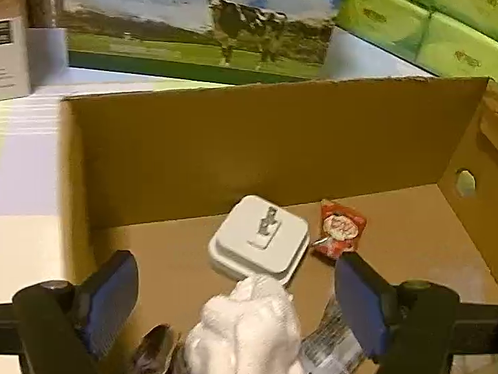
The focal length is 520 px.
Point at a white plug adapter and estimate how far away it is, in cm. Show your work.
Position in the image: (260, 240)
Endpoints: (219, 225), (298, 264)
Apparent span = sqrt((298 - 219)**2 + (264 - 225)**2) = 88 px
Real span ~ 6.3 cm
Distance = focal length * real span / apparent span = 520 * 6.3 / 88 = 37.2 cm
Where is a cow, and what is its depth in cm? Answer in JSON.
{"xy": [231, 18], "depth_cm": 49.3}
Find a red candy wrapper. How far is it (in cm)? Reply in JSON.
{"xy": [339, 233], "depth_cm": 39.3}
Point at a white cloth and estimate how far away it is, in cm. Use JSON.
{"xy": [249, 347], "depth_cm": 24.9}
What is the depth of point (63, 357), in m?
0.07
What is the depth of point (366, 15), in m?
0.64
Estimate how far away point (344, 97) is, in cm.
35.8
